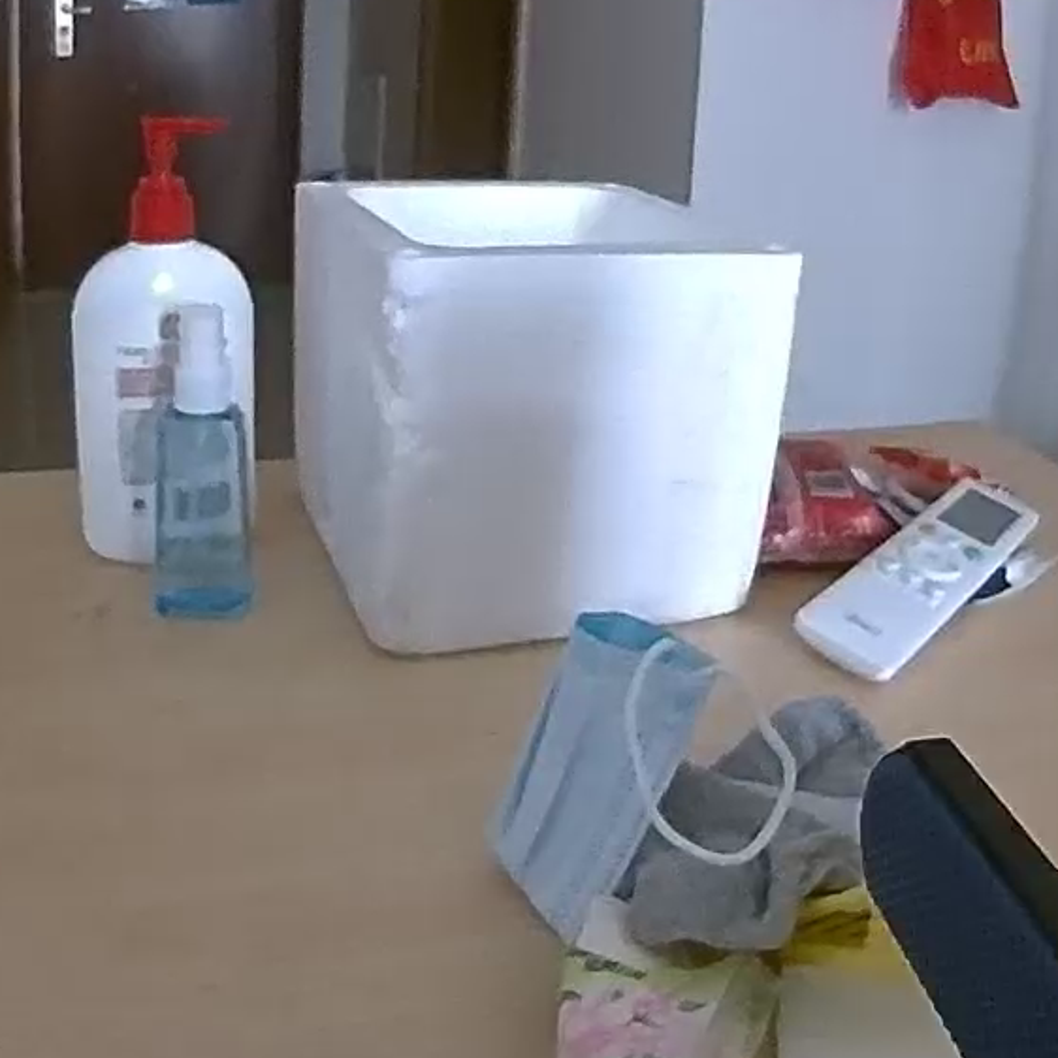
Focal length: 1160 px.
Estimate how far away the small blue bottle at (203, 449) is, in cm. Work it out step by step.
Actual size ≈ 13.0 cm
Edges: (203, 304), (203, 618)
Size in the image = 618 - 304 = 314 px
Distance = focal length × actual size / size in the image = 1160 × 13.0 / 314 = 48.0 cm
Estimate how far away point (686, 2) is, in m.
1.696
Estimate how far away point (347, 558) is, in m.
0.484
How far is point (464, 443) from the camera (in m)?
0.422
